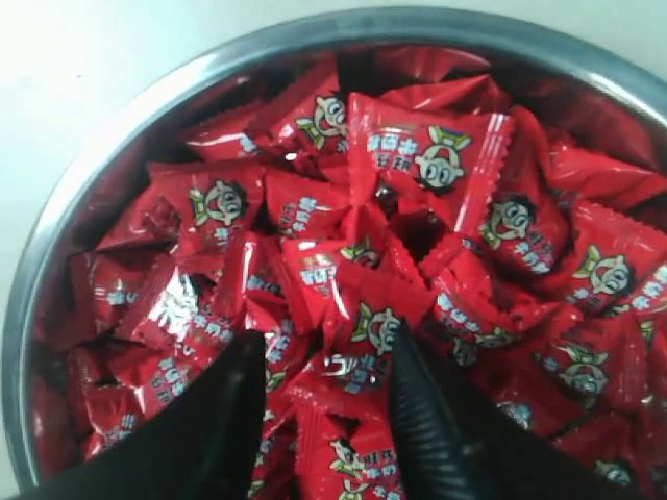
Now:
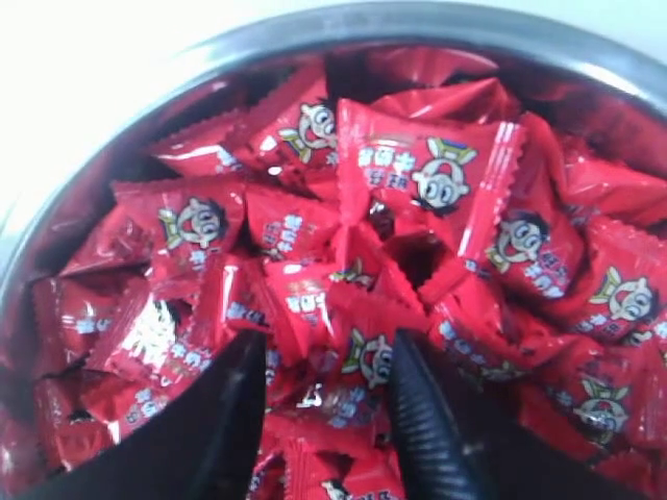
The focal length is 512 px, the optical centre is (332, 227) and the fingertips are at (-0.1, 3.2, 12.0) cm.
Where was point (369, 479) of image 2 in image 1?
[375, 439]
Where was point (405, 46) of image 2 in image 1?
[409, 45]
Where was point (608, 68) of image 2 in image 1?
[587, 67]
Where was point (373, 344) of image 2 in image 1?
[380, 316]
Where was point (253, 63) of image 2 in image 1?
[274, 59]
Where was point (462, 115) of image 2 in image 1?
[458, 106]
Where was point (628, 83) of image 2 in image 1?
[605, 81]
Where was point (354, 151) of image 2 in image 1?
[363, 138]
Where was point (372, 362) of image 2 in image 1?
[379, 332]
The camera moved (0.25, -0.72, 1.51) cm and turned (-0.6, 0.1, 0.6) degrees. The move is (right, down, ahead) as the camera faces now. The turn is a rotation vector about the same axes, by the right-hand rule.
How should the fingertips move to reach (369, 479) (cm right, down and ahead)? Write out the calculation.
Same point in image 1: (375, 439)
Lens distortion: small
Corrected for the turn = (375, 439) rotated by (0.6, -0.1, -0.6) degrees = (376, 432)
Shift in y = 432 − 479 = -47 px
Pixels from centre = 432 − 227 = 205 px
Depth = (focal length × move down − pixels from centre × move ahead) ÷ shift = (512 × (-0.72) − 205 × 1.51) ÷ (-47) = (-368.64 − 309.55) ÷ (-47) = -678.19 ÷ (-47) = 14.4 cm
Right of the camera = (x − centre x) × depth ÷ focal length = (369 − 332) × 14.4 ÷ 512 = 1.0 cm
Down from the camera = (y − centre y) × depth ÷ focal length = (479 − 227) × 14.4 ÷ 512 = 7.1 cm
Offset = (right, down, depth) − fingertips = (1.0, 7.1, 14.4) − (-0.1, 3.2, 12.0) = (1.1, 3.9, 2.4) cm
Between the fingers? no
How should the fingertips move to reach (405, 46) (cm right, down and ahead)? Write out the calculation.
Same point in image 1: (409, 45)
Lens distortion: small
Corrected for the turn = (409, 45) rotated by (0.6, -0.1, -0.6) degrees = (406, 38)
Shift in y = 38 − 46 = -8 px, too small to triangulate
Depth by eye ≈ 11.3 cm
Right of the camera = (x − centre x) × depth ÷ focal length = (405 − 332) × 11.3 ÷ 512 = 1.6 cm
Down from the camera = (y − centre y) × depth ÷ focal length = (46 − 227) × 11.3 ÷ 512 = -4.0 cm
Offset = (right, down, depth) − fingertips = (1.6, -4.0, 11.3) − (-0.1, 3.2, 12.0) = (1.7, -7.2, -0.7) cm
Between the fingers? no
